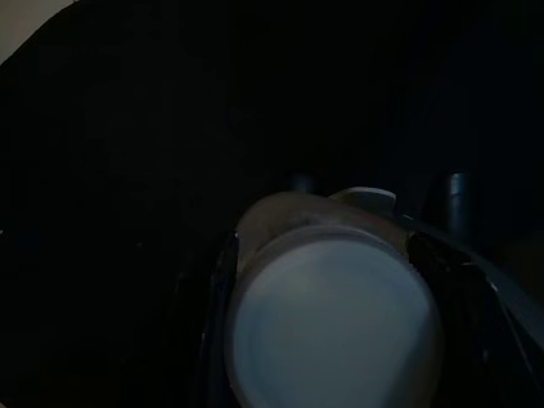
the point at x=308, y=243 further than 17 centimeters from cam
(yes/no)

no

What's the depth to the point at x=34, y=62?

roughly 54.8 centimeters

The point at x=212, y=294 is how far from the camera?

roughly 9.0 centimeters

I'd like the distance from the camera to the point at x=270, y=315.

roughly 8.8 centimeters

